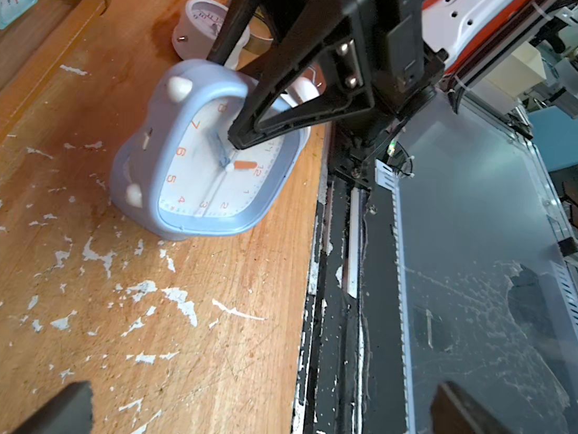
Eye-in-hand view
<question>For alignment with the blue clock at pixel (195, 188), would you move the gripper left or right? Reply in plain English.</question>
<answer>To bring the tool in line with the blue clock, nudge it left.</answer>
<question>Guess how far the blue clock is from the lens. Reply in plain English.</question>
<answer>In camera coordinates, the blue clock has a depth of 0.237 metres.</answer>
